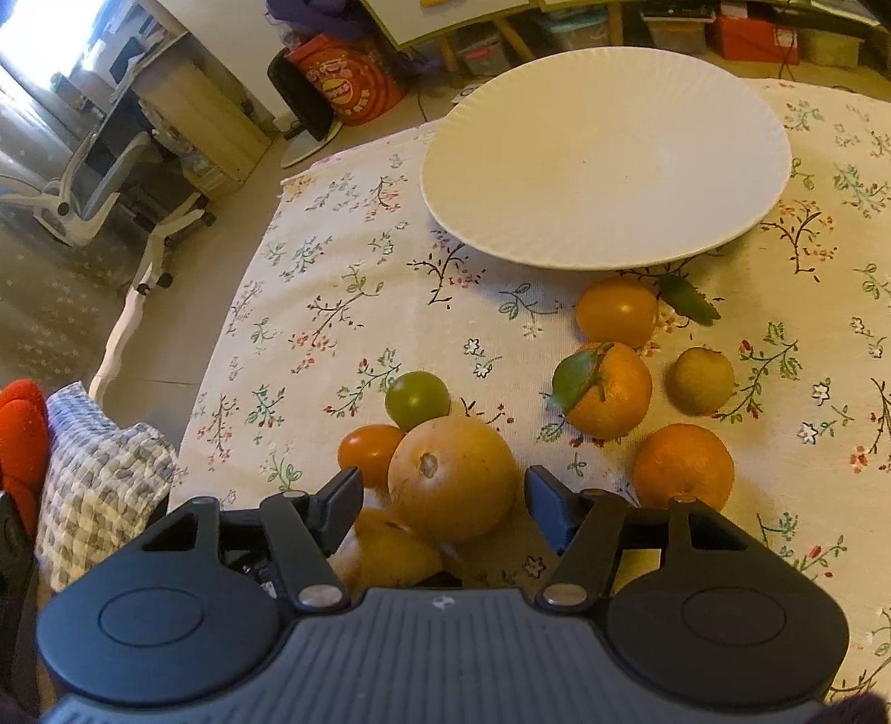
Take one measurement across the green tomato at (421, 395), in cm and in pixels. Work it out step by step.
Actual size ≈ 3.0 cm
Edges: (386, 411), (445, 386)
Size in pixels = √((445 - 386)² + (411 - 386)²) = 64 px
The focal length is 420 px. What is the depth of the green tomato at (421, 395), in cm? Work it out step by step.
Depth = focal length · actual size / size in pixels = 420 · 3.0 / 64 = 19.7 cm
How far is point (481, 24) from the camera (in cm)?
75.4
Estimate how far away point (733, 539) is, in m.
0.064
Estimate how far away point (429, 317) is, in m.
0.228
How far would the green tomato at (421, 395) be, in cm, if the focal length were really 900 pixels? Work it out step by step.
Depth = focal length · actual size / size in pixels = 900 · 3.0 / 64 = 42.2 cm
